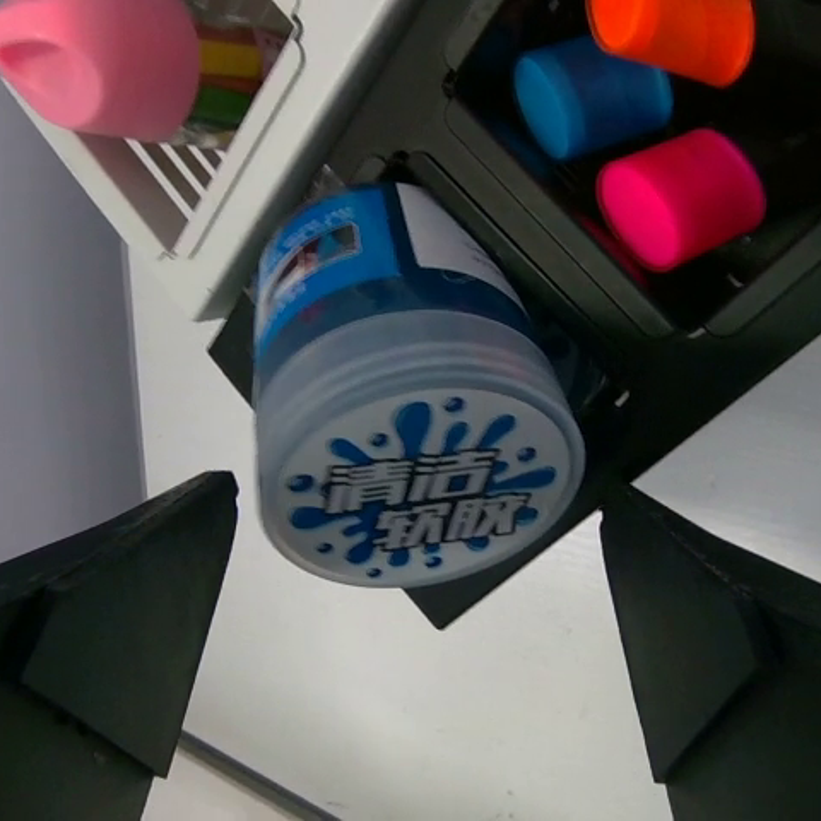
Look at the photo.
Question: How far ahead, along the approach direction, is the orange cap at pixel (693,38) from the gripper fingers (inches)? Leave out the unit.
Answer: 2.6

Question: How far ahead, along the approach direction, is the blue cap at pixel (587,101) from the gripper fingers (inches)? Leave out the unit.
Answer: 2.6

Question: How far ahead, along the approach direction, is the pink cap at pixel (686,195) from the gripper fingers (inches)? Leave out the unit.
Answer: 1.6

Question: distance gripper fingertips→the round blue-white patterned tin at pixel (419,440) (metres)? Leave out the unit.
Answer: 0.034

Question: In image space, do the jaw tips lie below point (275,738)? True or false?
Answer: False

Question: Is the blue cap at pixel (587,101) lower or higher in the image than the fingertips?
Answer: Higher

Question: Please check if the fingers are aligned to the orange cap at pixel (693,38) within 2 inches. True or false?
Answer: False

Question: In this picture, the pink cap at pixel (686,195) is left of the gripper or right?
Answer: right

